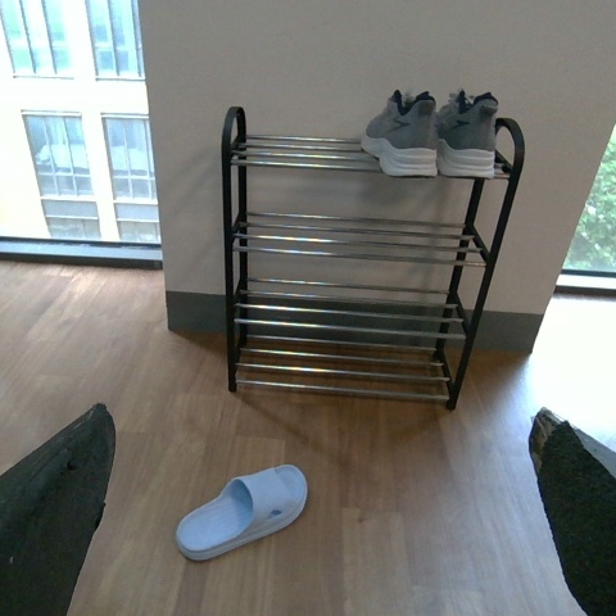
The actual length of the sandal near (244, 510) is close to 22.2 centimetres.
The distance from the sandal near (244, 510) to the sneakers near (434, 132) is 62.8 centimetres.
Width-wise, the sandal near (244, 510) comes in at 9.5 centimetres.
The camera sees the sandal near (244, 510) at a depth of 79.0 centimetres.
